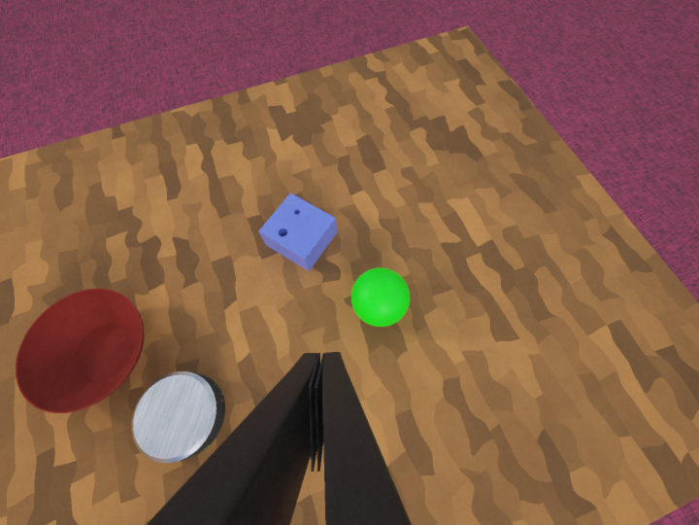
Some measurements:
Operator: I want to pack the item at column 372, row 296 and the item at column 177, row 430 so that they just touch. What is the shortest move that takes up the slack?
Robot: 17.0 centimetres
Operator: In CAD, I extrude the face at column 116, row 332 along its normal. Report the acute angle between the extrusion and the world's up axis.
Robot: 0 degrees
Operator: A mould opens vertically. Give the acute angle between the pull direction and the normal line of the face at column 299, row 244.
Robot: 0 degrees
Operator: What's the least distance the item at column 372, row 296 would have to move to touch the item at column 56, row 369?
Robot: 22.9 centimetres
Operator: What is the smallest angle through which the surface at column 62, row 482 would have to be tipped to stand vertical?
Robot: 90 degrees
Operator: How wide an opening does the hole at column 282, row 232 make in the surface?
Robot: 1.1 centimetres
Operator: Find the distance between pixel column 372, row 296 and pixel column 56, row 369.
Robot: 36.3 centimetres
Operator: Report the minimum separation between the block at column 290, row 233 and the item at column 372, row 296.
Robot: 6.5 centimetres
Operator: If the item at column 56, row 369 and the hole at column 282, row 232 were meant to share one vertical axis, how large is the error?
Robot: 24.8 centimetres
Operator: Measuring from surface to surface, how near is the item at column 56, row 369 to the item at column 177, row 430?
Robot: 2.3 centimetres
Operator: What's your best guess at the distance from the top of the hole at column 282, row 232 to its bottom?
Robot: 1.1 centimetres
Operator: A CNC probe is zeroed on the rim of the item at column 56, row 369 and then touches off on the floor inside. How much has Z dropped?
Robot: 3.8 centimetres
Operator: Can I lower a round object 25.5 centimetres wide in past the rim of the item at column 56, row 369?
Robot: no
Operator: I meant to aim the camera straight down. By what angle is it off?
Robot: 23 degrees
